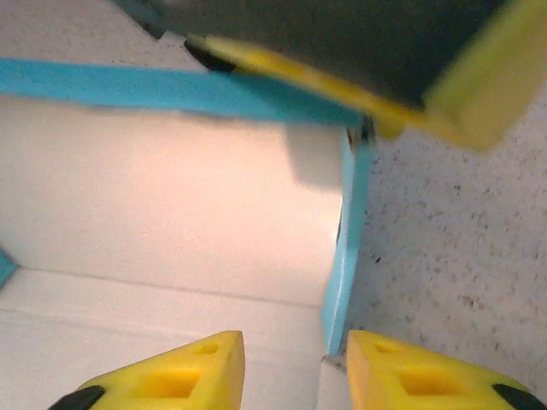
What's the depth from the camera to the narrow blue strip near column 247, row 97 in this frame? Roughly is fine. 4 inches
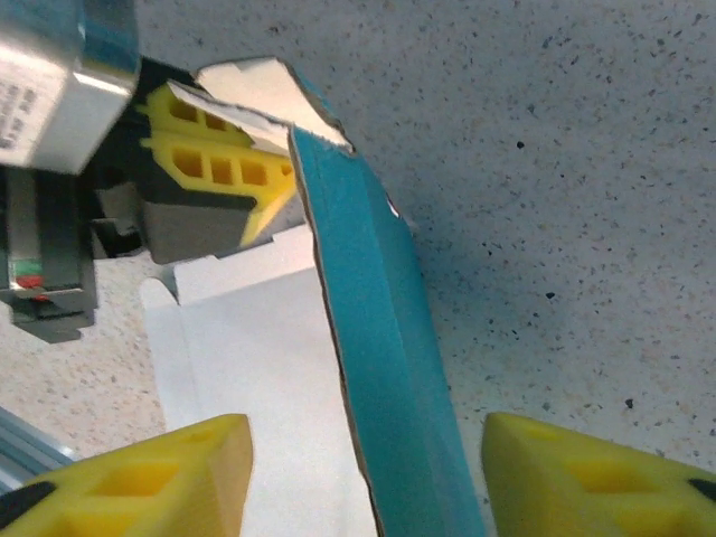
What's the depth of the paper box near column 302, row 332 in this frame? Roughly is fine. 10 inches
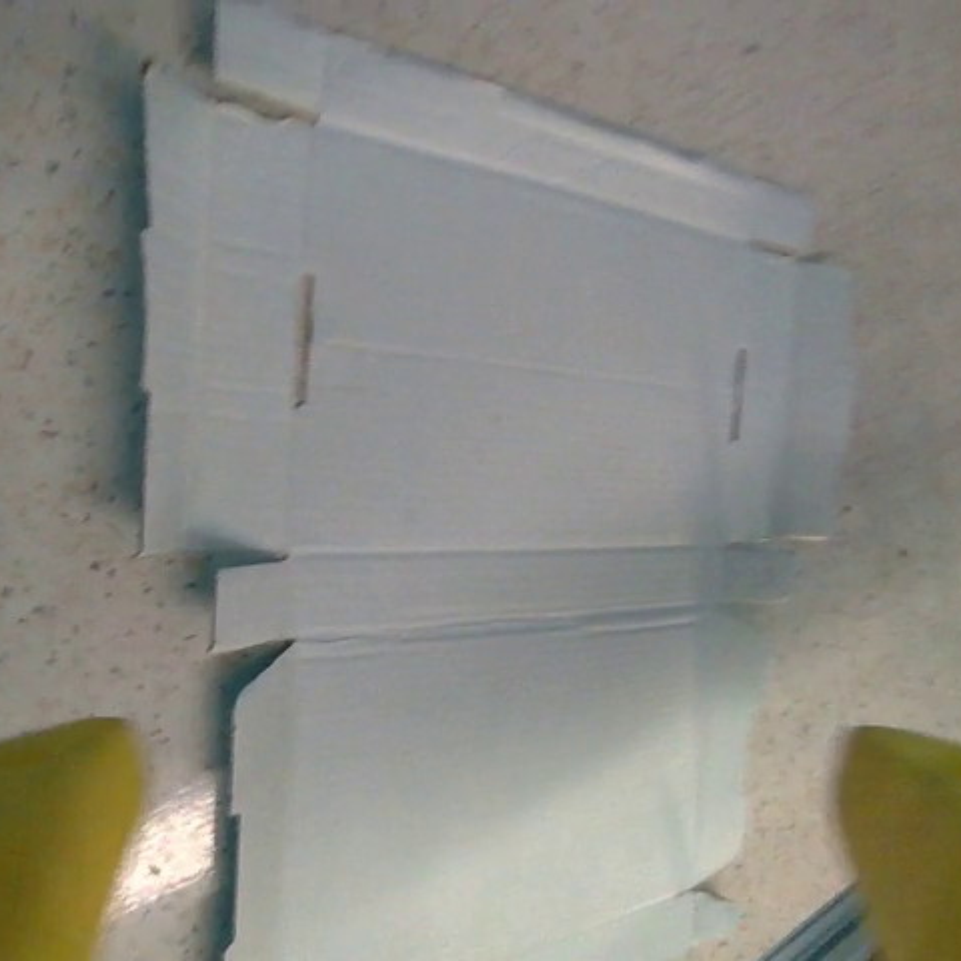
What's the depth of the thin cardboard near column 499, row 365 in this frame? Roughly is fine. 11 inches
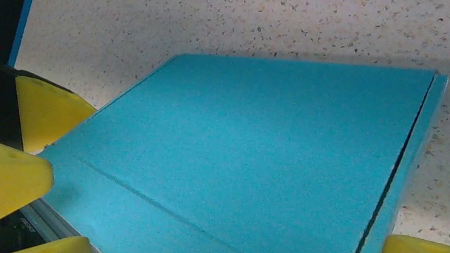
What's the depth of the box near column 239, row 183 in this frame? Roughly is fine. 5 inches
